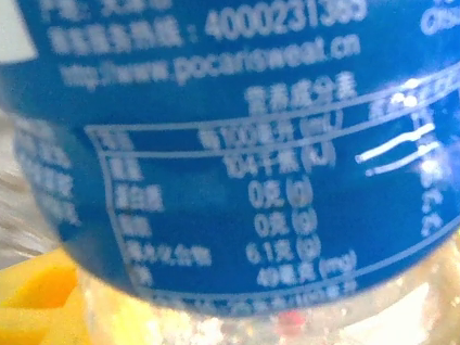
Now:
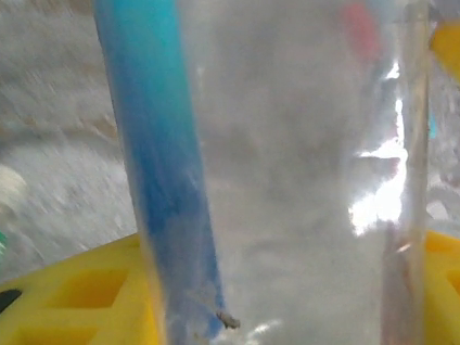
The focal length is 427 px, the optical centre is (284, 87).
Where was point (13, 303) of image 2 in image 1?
on the gripper
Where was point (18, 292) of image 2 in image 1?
on the gripper
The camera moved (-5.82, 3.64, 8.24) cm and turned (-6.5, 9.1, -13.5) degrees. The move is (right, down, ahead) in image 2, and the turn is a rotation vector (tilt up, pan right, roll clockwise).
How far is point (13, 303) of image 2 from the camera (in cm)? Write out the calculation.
Same point in image 1: it moves with the camera, so can't triangulate
Estimated depth ≈ 6.0 cm
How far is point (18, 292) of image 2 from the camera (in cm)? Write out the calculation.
Same point in image 1: it moves with the camera, so can't triangulate
Estimated depth ≈ 6.3 cm
